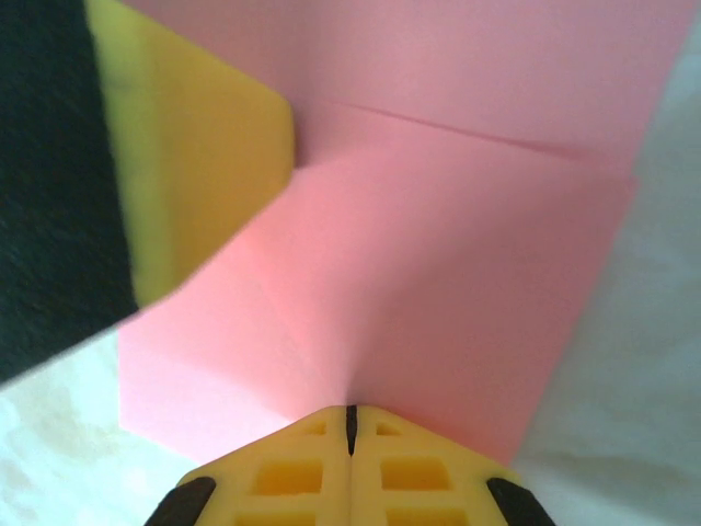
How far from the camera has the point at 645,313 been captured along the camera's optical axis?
68mm

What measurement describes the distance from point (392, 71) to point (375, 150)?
1.3 centimetres

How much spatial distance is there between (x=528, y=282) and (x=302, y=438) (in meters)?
0.048

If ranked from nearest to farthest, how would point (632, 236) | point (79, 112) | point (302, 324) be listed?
point (79, 112), point (632, 236), point (302, 324)

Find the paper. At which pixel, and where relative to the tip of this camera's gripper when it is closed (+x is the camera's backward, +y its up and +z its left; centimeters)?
[438, 274], offset (1.4, 3.4, -1.6)

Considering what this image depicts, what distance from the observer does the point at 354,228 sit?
0.272ft

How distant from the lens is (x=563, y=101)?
65mm

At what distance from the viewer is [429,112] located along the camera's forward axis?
0.237 feet

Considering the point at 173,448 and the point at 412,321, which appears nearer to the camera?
the point at 412,321

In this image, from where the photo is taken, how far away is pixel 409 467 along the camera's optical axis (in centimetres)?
7.1

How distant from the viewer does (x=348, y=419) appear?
0.274 feet

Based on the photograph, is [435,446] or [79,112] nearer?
[79,112]

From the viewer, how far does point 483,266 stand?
0.249ft

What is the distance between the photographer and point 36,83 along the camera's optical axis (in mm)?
41

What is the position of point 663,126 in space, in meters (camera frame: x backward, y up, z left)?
(-0.061, 0.020, -0.045)

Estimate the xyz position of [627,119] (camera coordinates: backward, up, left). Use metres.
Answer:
(-0.063, 0.022, -0.041)
